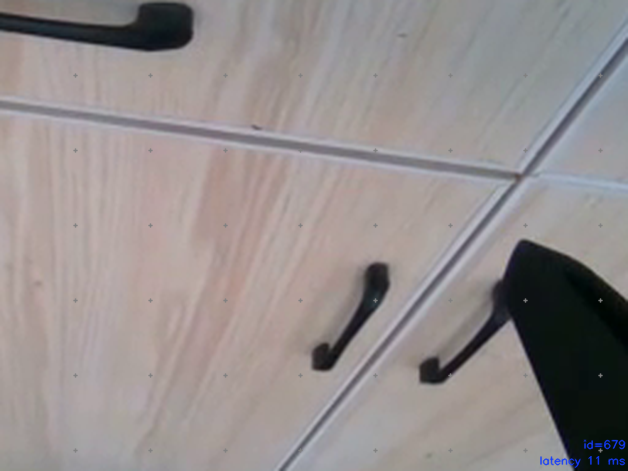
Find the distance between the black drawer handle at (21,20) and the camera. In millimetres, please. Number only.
292
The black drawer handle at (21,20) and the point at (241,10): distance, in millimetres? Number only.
82
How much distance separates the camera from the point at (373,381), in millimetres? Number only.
606
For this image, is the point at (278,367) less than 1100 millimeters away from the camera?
Yep
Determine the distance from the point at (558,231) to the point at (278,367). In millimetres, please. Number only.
227
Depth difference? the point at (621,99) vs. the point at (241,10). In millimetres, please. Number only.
48
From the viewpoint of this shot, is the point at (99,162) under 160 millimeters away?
Nope
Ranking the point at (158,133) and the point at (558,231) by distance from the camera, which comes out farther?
point at (558,231)
